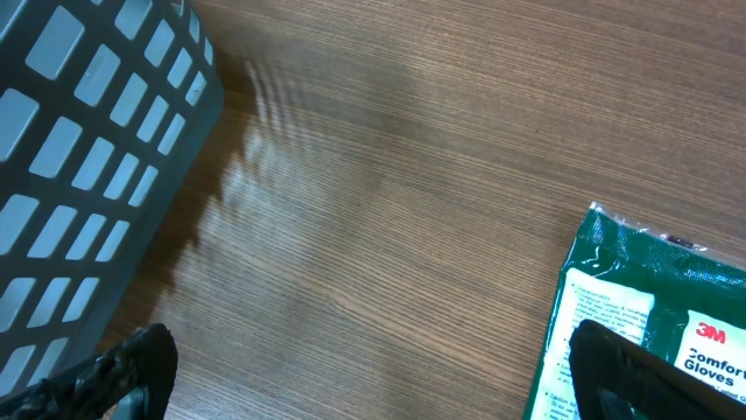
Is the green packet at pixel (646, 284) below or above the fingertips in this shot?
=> above
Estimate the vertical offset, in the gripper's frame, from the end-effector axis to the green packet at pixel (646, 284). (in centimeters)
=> down 7.2
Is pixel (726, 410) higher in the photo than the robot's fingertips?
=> no
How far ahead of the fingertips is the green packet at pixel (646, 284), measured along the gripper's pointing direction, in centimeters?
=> 12.0
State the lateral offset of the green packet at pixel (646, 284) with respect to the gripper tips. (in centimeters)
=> right 17.0
